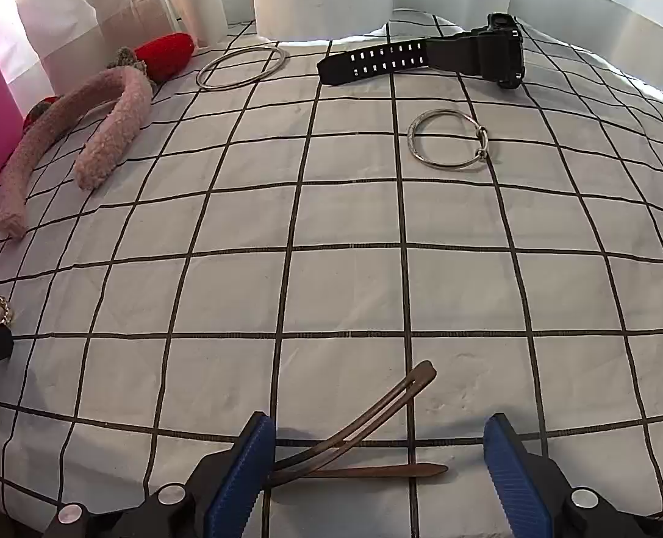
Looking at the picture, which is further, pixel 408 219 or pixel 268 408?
pixel 408 219

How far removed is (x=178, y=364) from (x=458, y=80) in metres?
0.247

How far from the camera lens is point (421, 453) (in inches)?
4.29

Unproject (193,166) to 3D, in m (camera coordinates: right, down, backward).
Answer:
(-0.081, -0.062, -0.204)

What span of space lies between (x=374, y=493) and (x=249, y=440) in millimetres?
44

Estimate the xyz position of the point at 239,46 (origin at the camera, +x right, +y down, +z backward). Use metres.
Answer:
(-0.091, -0.213, -0.304)

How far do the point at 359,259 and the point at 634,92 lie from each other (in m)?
0.328

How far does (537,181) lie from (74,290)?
9.79 inches

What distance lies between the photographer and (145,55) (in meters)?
0.260

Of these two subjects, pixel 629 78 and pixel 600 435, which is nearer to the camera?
pixel 600 435

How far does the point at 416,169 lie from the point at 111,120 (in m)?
0.199

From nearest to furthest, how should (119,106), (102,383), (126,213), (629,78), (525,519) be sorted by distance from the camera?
(525,519), (102,383), (126,213), (119,106), (629,78)

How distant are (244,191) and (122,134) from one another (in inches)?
4.57

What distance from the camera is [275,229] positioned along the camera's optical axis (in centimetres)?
16.8

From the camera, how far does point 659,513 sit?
75 millimetres

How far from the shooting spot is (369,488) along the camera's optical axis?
0.339ft

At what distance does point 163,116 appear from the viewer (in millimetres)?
245

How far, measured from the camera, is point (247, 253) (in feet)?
0.534

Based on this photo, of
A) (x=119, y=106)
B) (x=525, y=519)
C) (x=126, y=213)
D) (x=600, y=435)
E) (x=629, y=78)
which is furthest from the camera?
(x=629, y=78)

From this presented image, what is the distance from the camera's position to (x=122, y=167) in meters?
0.217

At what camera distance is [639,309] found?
0.127 metres

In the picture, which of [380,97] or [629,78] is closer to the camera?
[380,97]

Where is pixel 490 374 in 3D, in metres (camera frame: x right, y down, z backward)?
(0.057, 0.037, -0.122)
